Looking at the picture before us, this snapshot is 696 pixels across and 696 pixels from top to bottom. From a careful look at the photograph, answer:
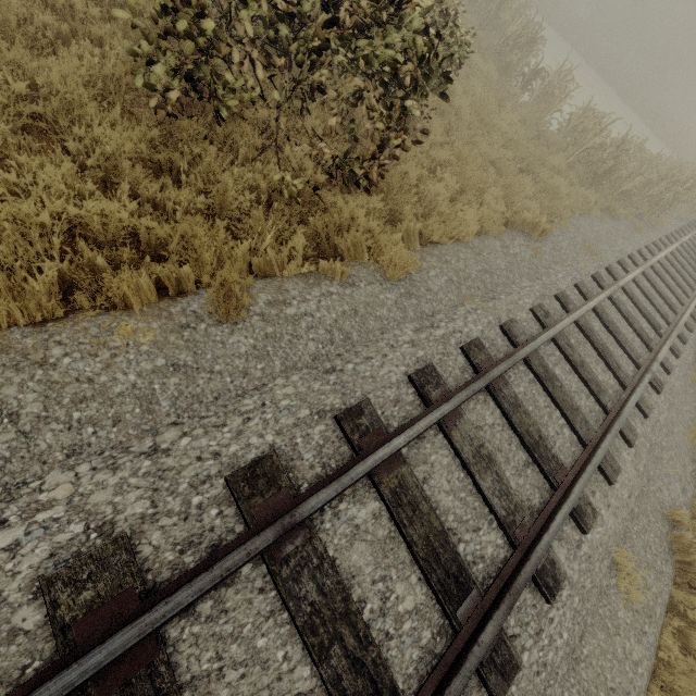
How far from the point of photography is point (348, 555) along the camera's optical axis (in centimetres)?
266

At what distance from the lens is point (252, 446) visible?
2697 millimetres

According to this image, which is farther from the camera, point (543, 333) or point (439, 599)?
point (543, 333)

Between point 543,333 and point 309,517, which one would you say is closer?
point 309,517

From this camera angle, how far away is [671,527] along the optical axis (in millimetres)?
5023

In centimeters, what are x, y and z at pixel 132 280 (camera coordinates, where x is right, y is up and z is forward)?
(-192, 60, 309)

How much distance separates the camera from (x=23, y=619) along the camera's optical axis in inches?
70.6

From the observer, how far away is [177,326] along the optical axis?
3043mm

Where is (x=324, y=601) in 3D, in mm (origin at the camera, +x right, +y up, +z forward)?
(-161, -1750, 2398)

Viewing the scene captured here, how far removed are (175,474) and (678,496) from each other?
725cm

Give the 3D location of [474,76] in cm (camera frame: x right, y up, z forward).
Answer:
(420, 900, 1154)

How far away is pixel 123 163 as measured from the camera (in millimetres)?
3617

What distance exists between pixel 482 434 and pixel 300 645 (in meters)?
2.62

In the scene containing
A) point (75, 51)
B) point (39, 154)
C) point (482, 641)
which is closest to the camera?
point (482, 641)

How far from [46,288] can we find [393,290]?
3.50m

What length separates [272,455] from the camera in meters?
2.68

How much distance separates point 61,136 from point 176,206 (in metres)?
1.25

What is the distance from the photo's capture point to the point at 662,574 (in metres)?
4.49

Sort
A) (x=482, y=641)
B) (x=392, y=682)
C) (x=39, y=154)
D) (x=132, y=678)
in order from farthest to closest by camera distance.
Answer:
(x=39, y=154) > (x=482, y=641) > (x=392, y=682) > (x=132, y=678)

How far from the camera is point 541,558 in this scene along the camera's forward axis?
320 centimetres

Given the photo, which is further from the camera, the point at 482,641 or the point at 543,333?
the point at 543,333
